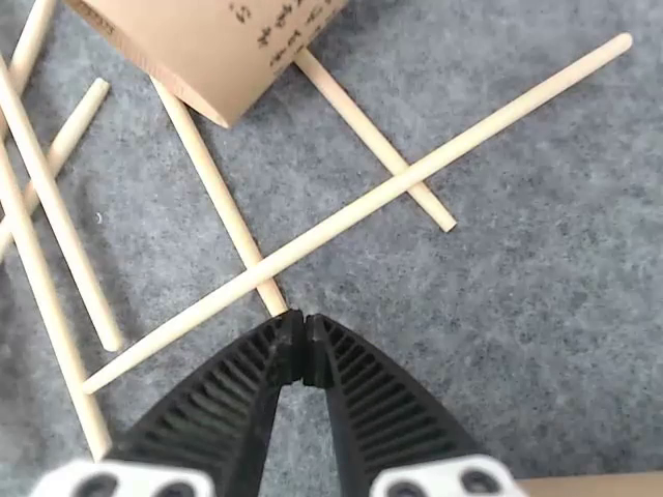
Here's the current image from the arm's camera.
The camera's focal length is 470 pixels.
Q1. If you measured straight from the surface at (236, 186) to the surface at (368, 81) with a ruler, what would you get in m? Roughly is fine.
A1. roughly 0.05 m

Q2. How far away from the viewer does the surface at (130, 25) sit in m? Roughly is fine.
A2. roughly 0.09 m

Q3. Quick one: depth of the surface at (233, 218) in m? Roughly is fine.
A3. roughly 0.14 m

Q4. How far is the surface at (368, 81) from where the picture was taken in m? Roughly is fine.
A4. roughly 0.15 m

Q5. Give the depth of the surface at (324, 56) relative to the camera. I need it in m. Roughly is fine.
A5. roughly 0.15 m

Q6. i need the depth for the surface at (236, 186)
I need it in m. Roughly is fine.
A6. roughly 0.15 m

